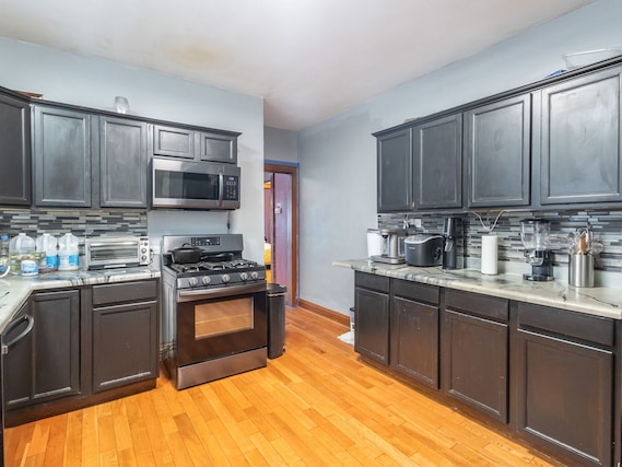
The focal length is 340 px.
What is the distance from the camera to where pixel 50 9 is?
219cm

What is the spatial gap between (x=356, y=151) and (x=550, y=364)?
9.39 feet

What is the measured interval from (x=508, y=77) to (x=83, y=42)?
3251 mm

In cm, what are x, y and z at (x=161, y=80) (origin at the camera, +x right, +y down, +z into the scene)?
(-139, -142, 314)

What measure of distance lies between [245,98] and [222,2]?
4.94ft

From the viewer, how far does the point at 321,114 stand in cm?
424

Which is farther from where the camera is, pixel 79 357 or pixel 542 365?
pixel 79 357

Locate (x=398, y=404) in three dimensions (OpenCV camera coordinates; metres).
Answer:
(0.63, 1.22, 2.41)

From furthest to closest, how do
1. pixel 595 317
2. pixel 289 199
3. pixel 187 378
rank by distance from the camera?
pixel 289 199
pixel 187 378
pixel 595 317

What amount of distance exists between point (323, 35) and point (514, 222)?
6.51ft

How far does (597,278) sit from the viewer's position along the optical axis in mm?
2065

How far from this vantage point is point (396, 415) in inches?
89.4

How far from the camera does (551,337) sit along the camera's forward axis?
1.78m

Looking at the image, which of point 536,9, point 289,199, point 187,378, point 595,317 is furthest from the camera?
point 289,199

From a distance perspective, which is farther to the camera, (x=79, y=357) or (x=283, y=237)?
(x=283, y=237)

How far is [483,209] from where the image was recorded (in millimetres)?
2403

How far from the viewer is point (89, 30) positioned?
2419 millimetres

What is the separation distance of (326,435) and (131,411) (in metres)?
1.35

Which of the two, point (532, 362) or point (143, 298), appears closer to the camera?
point (532, 362)

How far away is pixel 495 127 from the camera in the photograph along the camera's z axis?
7.51 feet

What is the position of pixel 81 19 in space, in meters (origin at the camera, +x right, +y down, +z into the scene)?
(-1.55, -1.45, 2.29)

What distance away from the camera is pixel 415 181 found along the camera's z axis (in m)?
2.83

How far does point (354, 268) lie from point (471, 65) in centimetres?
196
